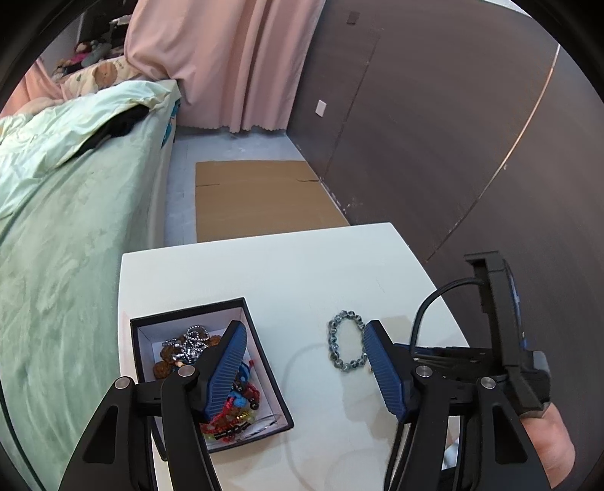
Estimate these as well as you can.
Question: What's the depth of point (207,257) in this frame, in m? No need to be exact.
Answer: ~0.27 m.

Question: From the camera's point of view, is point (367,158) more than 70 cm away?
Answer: Yes.

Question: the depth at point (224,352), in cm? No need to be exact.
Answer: ~9 cm.

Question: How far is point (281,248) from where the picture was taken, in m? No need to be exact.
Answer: ~0.31 m.

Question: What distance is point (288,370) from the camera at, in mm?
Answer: ~209 mm.

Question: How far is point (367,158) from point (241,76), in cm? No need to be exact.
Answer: ~93 cm.

